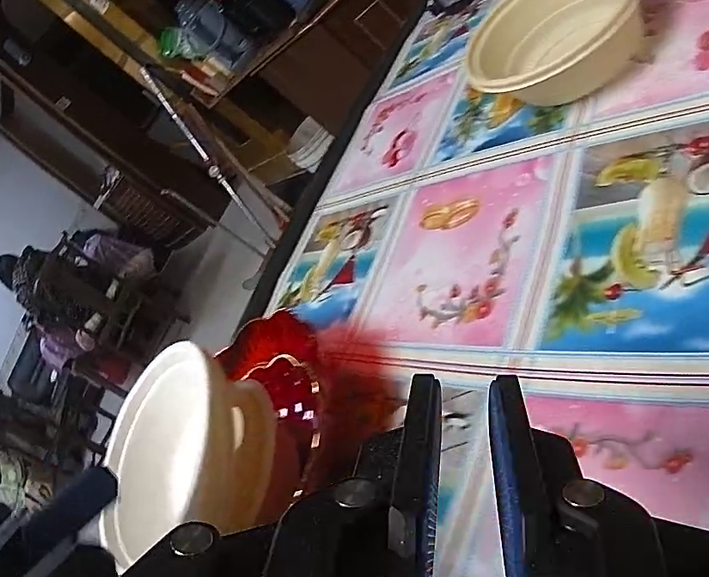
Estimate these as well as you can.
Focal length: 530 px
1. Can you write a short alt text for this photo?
A black gripper reaches over a table with a colorful patterned tablecloth, with cream bowls and shiny red dishes on or near it.
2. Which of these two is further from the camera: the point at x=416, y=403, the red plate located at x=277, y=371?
the red plate located at x=277, y=371
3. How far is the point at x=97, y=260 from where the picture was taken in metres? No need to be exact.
approximately 3.20 meters
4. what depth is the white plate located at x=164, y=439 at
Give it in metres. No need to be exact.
approximately 0.34 meters
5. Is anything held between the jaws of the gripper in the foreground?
No, the jaws are open and empty
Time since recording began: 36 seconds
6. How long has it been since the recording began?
It has been 36 seconds since the recording began.
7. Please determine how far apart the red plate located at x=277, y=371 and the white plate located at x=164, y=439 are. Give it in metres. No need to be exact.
approximately 0.10 meters
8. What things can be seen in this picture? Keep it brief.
Cream bowls, red scalloped dishes, patterned tablecloth, black gripper, cluttered room
